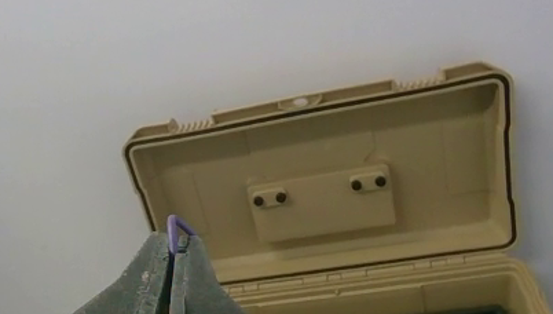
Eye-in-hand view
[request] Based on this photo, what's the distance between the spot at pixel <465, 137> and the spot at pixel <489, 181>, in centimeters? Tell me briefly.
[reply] About 6.4 cm, straight-line.
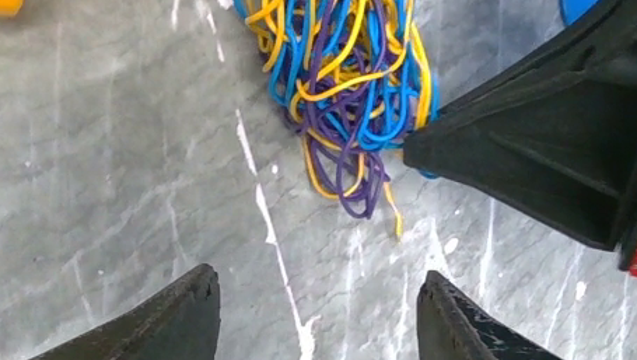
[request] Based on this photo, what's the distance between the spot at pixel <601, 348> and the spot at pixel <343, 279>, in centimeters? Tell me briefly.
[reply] About 19.4 cm, straight-line.
